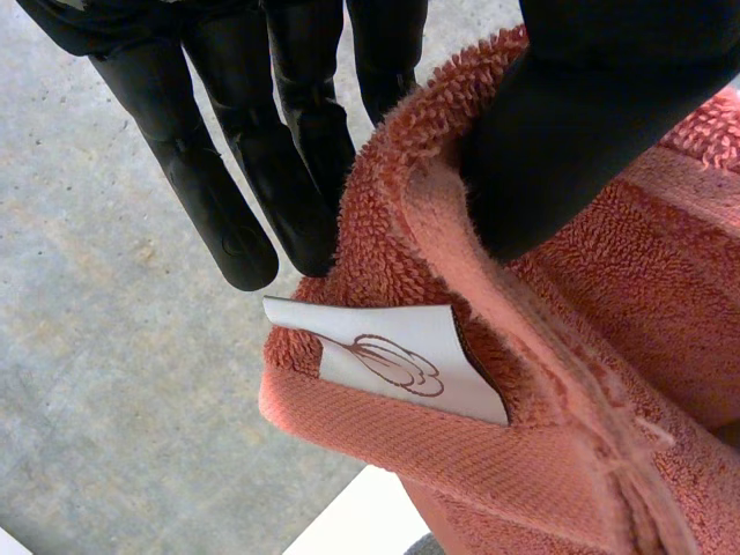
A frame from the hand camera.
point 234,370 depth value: 58.1 centimeters
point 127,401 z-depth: 54.9 centimeters
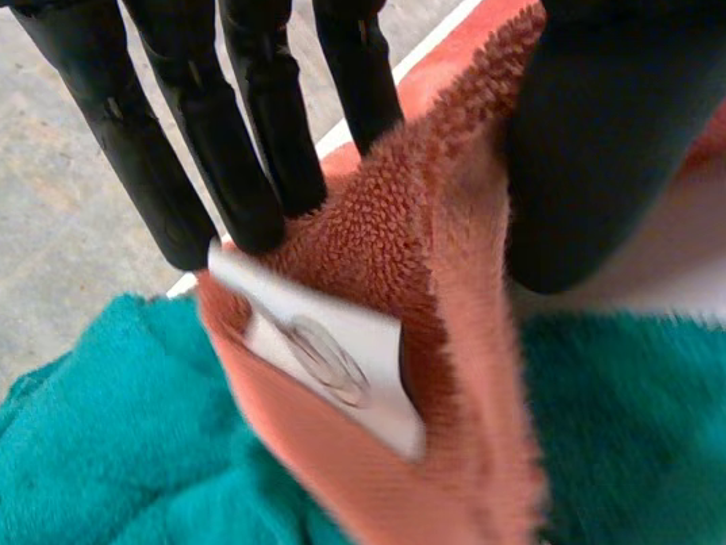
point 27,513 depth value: 20.8 centimeters
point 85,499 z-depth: 20.2 centimeters
